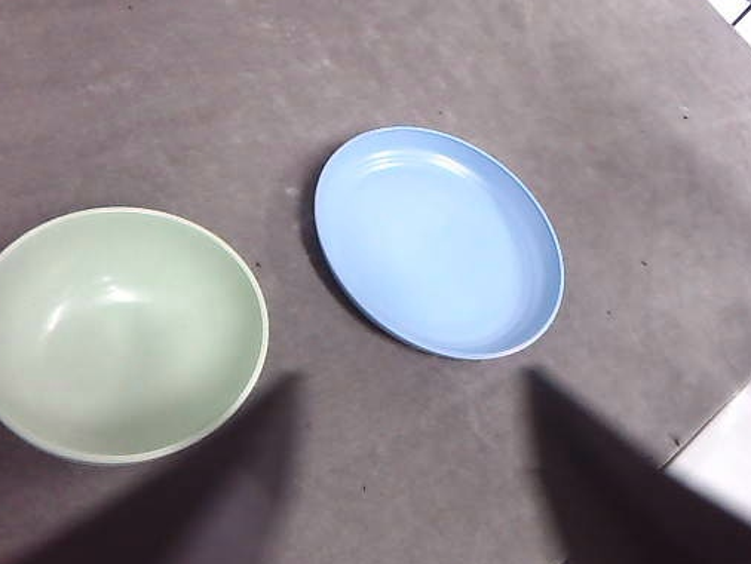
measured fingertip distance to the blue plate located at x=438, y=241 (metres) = 0.39
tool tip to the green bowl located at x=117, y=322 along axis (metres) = 0.23
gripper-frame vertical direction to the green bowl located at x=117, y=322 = down
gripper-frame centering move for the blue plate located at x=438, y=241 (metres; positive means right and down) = [0.02, 0.12]
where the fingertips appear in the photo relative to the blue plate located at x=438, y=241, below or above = below
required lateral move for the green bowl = left
